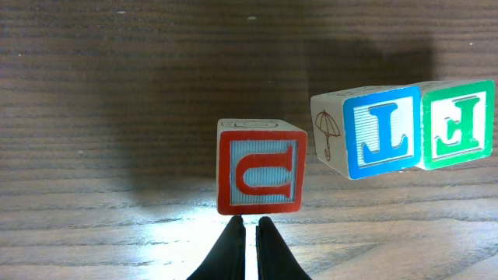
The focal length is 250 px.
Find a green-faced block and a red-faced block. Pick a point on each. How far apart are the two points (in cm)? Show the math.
Green-faced block: at (457, 112), depth ~ 9.1 cm
Red-faced block: at (261, 144), depth ~ 8.2 cm
Offset in the image plane ~ 7.2 cm
Depth offset = 9.1 - 8.2 = 0.9 cm
Total distance = sqrt(offset in the image plane**2 + depth offset**2) = sqrt(7.2**2 + 0.9**2) = 7.3 cm
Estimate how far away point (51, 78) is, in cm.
9.7
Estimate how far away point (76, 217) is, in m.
0.11
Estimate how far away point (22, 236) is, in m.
0.11
